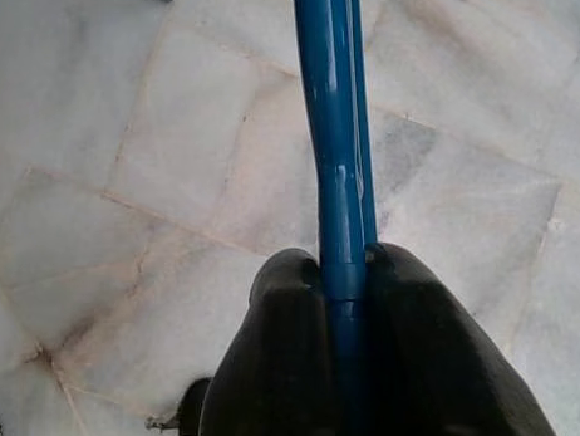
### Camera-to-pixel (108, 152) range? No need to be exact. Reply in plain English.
Somewhere near 26 inches.

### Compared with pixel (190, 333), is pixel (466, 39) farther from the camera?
yes

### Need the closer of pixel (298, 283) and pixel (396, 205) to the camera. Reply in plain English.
The closer one is pixel (298, 283).

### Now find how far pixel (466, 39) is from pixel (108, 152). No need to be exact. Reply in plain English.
21 inches or so.

